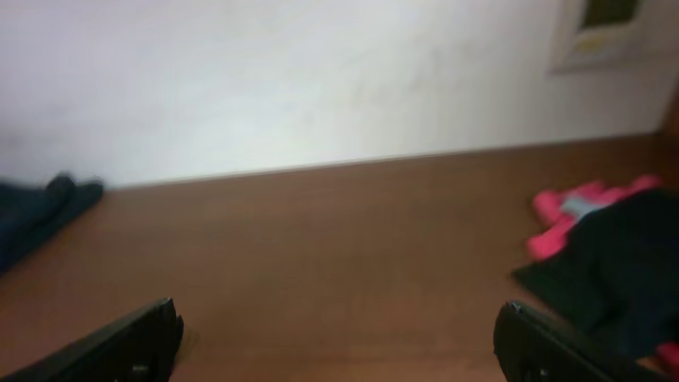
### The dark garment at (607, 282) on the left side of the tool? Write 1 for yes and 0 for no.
0

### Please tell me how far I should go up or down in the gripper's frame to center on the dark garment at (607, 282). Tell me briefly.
The gripper should go 160 mm down.

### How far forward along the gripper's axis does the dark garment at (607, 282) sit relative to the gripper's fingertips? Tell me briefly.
Close to 208 mm.

